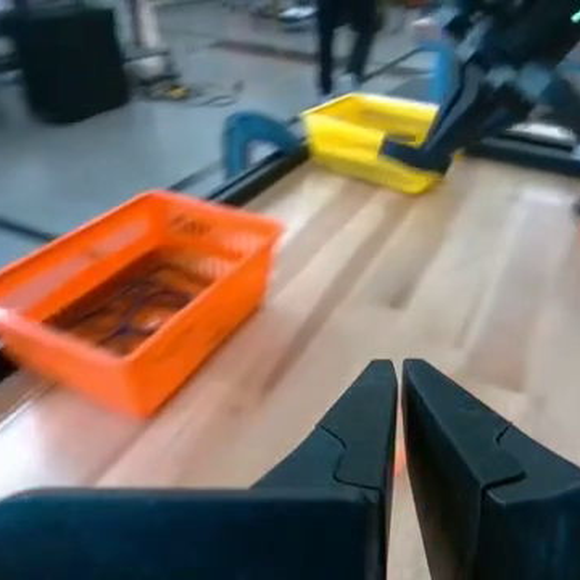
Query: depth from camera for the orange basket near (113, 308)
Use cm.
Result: around 34.0 centimetres
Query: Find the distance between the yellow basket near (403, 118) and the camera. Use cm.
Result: around 59.6 centimetres
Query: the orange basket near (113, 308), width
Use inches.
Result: around 5.8 inches
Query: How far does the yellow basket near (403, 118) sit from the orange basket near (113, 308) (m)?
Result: around 0.394 metres
